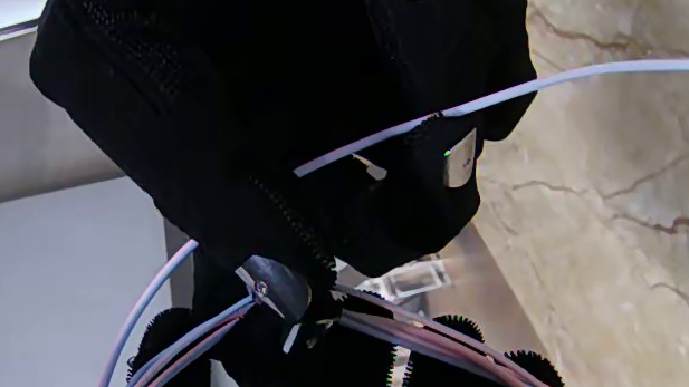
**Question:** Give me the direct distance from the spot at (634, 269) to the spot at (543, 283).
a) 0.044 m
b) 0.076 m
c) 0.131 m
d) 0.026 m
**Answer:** c

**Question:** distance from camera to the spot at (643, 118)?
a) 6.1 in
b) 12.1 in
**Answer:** b

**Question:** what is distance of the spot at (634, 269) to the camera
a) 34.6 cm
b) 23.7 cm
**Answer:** a

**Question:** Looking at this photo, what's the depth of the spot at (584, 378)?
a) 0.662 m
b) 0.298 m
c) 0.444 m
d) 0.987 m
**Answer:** c

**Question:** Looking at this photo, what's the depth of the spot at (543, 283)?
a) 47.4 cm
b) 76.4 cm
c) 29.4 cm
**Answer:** a

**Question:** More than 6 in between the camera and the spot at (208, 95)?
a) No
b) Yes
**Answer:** a

